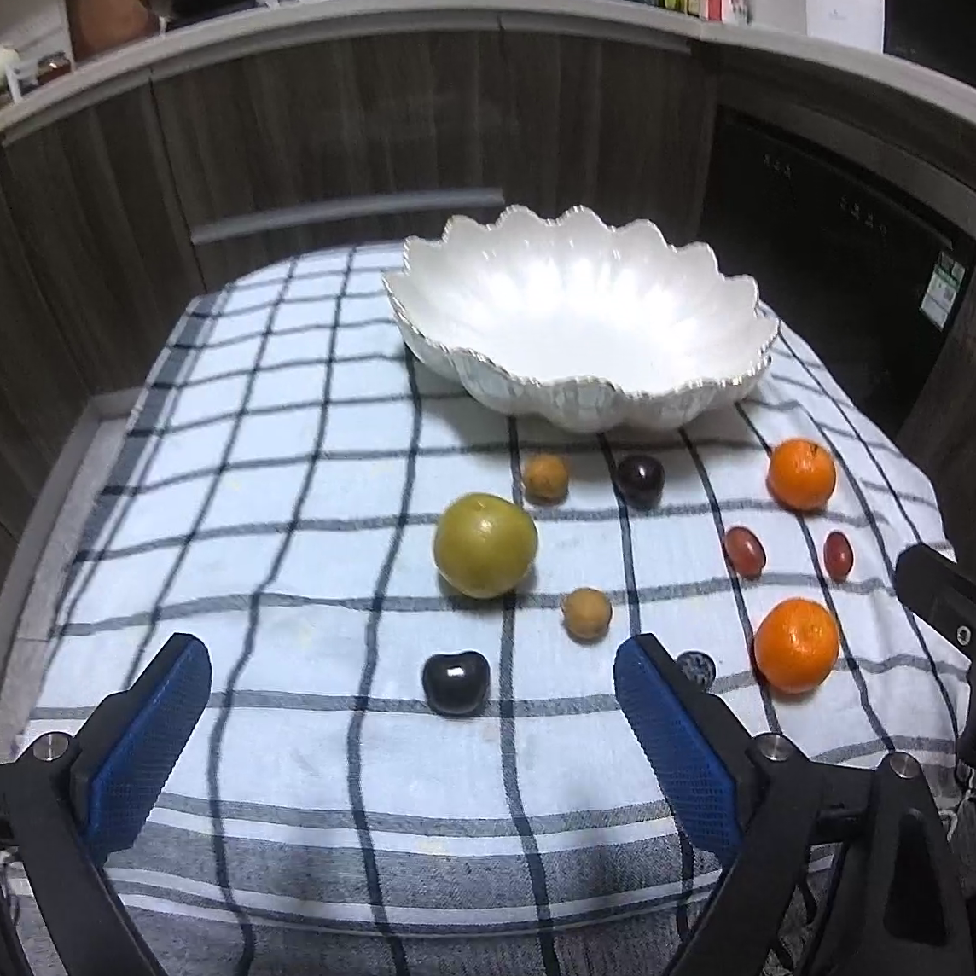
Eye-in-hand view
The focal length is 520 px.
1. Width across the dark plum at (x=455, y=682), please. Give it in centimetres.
2.7 centimeters
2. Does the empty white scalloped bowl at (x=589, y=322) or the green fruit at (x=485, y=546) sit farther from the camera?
The empty white scalloped bowl
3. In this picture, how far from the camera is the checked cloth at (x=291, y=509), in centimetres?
29.2 centimeters
